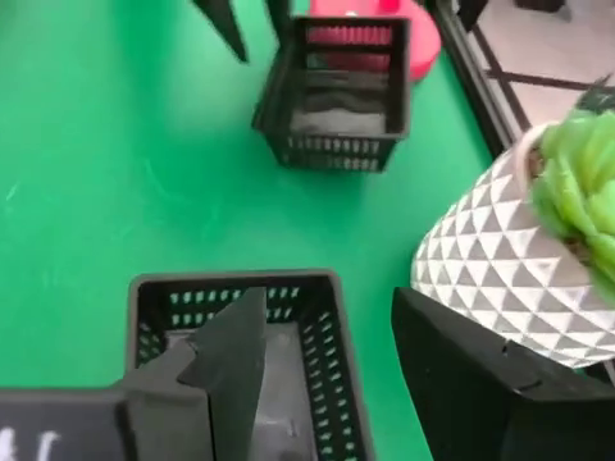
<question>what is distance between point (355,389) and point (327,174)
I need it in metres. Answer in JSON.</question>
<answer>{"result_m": 0.19}</answer>
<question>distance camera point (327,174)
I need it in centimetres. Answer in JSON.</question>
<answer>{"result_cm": 35}</answer>
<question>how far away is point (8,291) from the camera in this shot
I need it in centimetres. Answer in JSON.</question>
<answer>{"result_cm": 24}</answer>
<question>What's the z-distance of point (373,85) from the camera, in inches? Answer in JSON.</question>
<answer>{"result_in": 14}</answer>
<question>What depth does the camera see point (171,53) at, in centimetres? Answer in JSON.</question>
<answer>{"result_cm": 39}</answer>
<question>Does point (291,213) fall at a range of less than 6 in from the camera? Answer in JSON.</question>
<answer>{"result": false}</answer>
